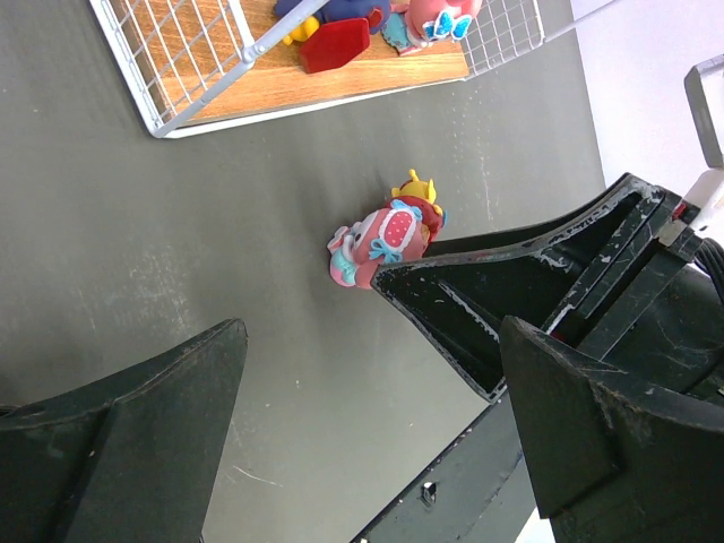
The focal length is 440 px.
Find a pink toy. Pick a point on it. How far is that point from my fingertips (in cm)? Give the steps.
Where the fingertips would meet: pixel (370, 329), depth ~ 14.9 cm
Pink toy: pixel (388, 236), depth ~ 23.2 cm
Ahead = object depth - fingertip depth = 23.2 - 14.9 = 8.3 cm
Right of the fingertips ~ 1.0 cm
Down from the fingertips ~ -3.8 cm
Distance = sqrt(ahead**2 + right**2 + down**2) = sqrt(8.3**2 + 1.0**2 + (-3.8)**2) = 9.2 cm
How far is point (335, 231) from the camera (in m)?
0.275
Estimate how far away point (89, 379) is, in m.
0.171
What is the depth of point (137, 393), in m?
0.085
